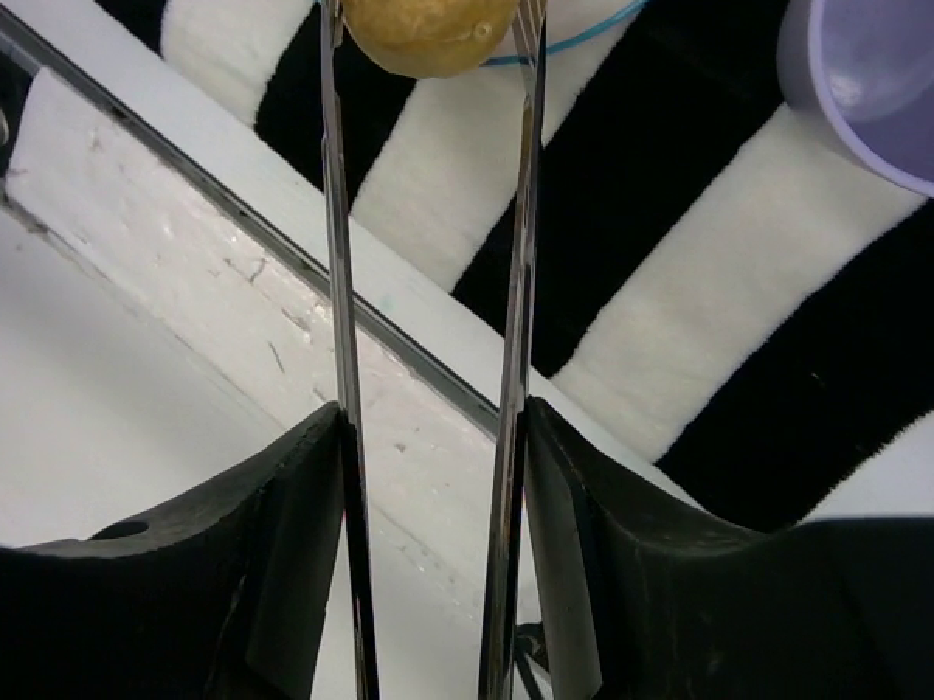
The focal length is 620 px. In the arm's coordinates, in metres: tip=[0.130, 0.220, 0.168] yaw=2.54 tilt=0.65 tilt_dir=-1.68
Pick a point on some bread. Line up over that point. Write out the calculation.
Bread: at (428, 10)
Where the gripper would land: (548, 289)
Gap right in the picture ~ -0.015 m
Gap up in the picture ~ 0.095 m
Picture right, in the arm's axes = (cos(yaw), sin(yaw)) = (cos(2.54), sin(2.54)) = (-0.824, 0.566)
Picture up, in the arm's axes = (-sin(yaw), cos(yaw)) = (-0.566, -0.824)
Move = gap right * picture right + gap up * picture up = -0.015 * (-0.824, 0.566) + 0.095 * (-0.566, -0.824) = (-0.041, -0.087) m
Target = tip + move = (0.130, 0.220) + (-0.041, -0.087) = (0.089, 0.133) m
Length of the move = sqrt((-0.041)**2 + (-0.087)**2) = 0.096 m
Lined up before moving (within 0.02 m)? 0.096 >= 0.02, so no
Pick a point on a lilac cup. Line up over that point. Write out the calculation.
Lilac cup: at (882, 64)
Where the gripper would land: (548, 289)
Gap right in the picture ~ 0.111 m
Gap up in the picture ~ 0.086 m
Picture right, in the arm's axes = (cos(yaw), sin(yaw)) = (cos(2.54), sin(2.54)) = (-0.824, 0.566)
Picture up, in the arm's axes = (-sin(yaw), cos(yaw)) = (-0.566, -0.824)
Move = gap right * picture right + gap up * picture up = 0.111 * (-0.824, 0.566) + 0.086 * (-0.566, -0.824) = (-0.140, -0.008) m
Target = tip + move = (0.130, 0.220) + (-0.140, -0.008) = (-0.010, 0.212) m
Length of the move = sqrt((-0.140)**2 + (-0.008)**2) = 0.140 m
Lined up before moving (within 0.02 m)? 0.140 >= 0.02, so no
